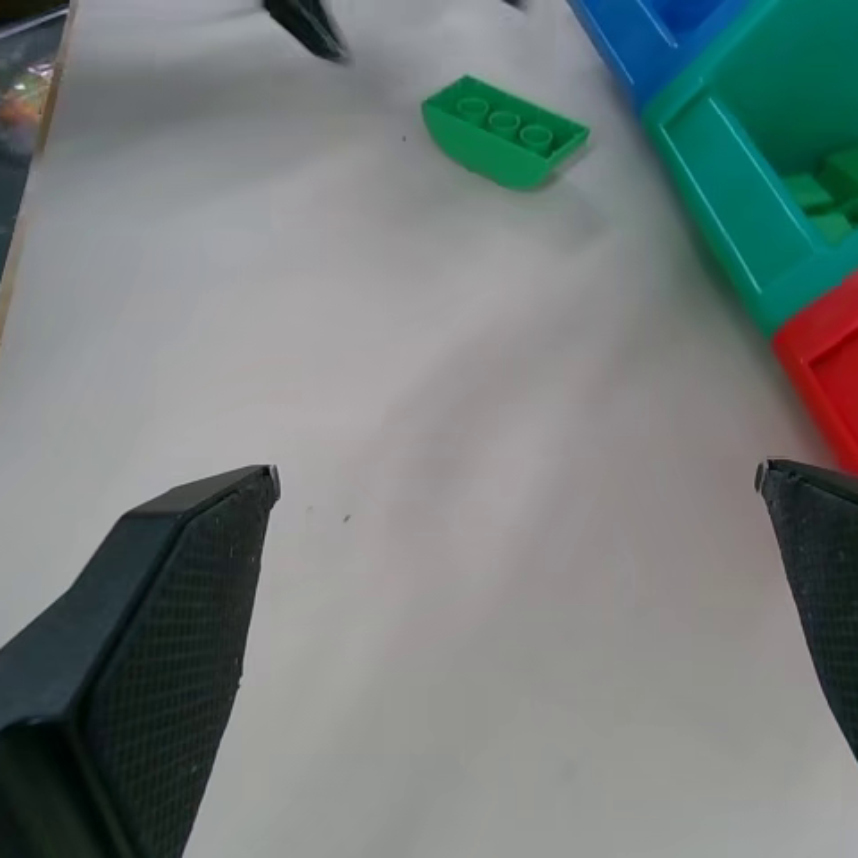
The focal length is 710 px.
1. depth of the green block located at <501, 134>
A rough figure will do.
The camera is 28 cm from the green block located at <501, 134>.
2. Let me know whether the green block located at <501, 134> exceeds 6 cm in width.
no
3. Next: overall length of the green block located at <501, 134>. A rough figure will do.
Roughly 6 cm at its longest.
